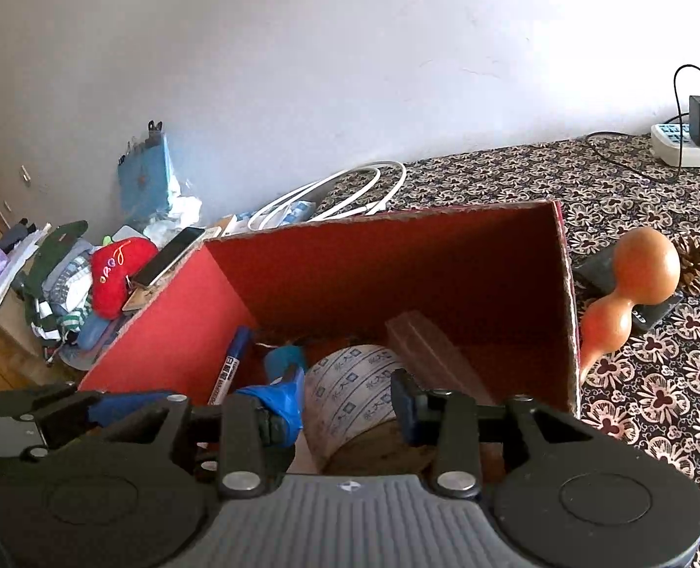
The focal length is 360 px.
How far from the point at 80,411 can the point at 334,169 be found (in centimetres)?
61.7

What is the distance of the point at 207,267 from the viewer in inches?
11.79

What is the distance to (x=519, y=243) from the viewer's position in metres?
0.194

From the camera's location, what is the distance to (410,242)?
0.224 m

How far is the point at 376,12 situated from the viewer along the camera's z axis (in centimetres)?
45.8

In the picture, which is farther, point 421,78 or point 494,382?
point 421,78

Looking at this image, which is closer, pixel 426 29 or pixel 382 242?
pixel 382 242

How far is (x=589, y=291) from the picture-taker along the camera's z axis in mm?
264

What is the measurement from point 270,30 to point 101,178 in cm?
73.8

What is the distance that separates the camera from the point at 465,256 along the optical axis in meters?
0.215

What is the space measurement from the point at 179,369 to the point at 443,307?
214 mm

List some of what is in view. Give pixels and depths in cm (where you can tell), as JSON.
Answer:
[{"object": "red cardboard box", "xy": [402, 270], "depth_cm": 24.2}, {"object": "phone", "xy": [166, 255], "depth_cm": 62.2}, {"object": "patterned cloth", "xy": [671, 382]}, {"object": "orange gourd", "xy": [633, 284], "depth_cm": 19.4}, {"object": "printed paper roll", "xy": [352, 397], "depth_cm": 16.7}, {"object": "blue marker", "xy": [229, 365], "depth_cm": 31.4}]

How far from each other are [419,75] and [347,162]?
0.214 metres

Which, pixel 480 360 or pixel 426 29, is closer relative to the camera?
pixel 480 360

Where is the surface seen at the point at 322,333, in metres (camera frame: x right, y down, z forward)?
(-0.025, 0.044, 0.323)

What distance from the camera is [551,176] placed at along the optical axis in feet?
1.363

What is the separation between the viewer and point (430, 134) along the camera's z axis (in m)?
0.571

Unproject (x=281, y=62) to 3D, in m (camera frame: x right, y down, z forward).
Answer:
(-0.121, -0.393, 0.558)
